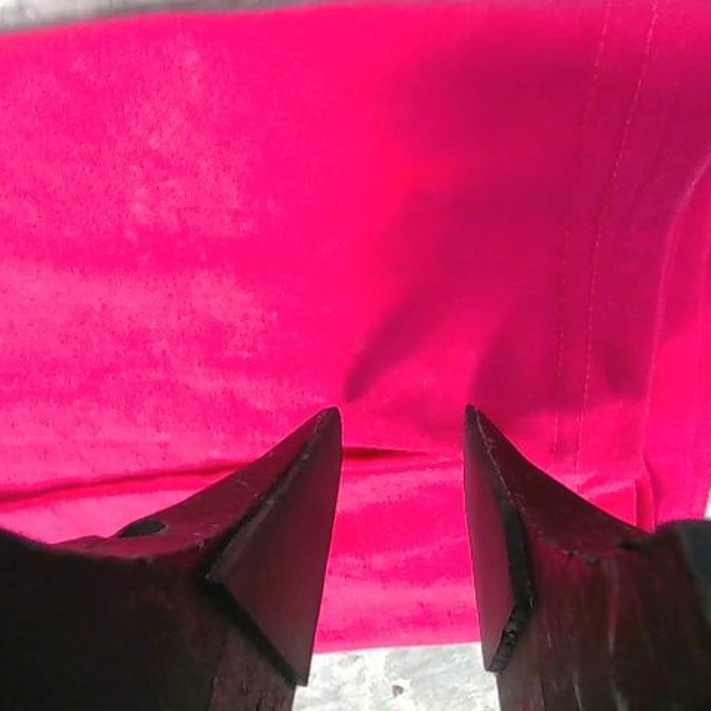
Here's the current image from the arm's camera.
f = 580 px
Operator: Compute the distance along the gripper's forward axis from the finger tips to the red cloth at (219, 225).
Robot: about 0.024m
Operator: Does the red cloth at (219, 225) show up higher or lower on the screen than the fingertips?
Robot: higher
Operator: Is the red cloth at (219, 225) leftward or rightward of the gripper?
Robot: left
